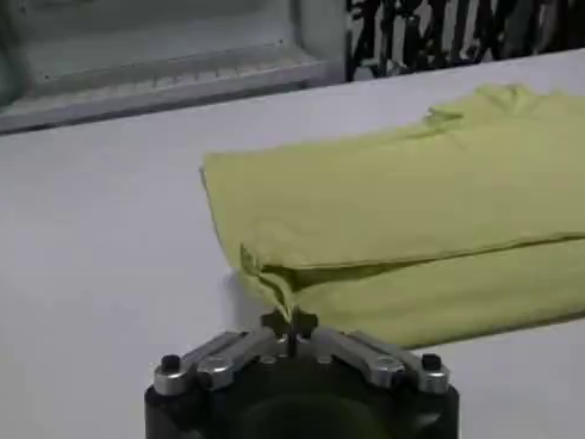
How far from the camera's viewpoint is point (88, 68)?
4.143 feet

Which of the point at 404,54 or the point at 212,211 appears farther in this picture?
the point at 404,54

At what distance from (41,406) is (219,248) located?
5.86 inches

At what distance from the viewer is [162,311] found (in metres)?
0.244

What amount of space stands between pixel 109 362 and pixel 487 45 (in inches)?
64.40

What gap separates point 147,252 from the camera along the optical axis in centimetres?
30.0

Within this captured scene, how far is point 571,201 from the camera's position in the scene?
0.312 meters

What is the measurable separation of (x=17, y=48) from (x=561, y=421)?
1538 millimetres

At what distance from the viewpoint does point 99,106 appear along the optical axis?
98.8 cm

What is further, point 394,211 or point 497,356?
point 394,211

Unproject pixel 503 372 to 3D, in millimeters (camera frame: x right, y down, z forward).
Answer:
(102, 74, 196)

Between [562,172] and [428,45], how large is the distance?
3.524ft

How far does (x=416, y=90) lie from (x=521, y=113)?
0.530 feet

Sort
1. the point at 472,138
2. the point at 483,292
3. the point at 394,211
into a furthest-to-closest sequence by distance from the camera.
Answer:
the point at 472,138, the point at 394,211, the point at 483,292

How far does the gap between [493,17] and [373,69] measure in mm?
500

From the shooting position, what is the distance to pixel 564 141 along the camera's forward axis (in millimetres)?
408

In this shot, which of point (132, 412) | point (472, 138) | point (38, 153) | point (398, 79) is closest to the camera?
point (132, 412)

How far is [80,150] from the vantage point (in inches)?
19.73

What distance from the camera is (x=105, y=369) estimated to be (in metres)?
0.210

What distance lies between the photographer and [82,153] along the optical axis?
0.497m

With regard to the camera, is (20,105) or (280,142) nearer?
(280,142)

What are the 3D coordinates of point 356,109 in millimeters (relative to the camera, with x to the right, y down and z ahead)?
(87, -151, 549)

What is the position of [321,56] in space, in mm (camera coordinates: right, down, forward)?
(81, -474, 1160)
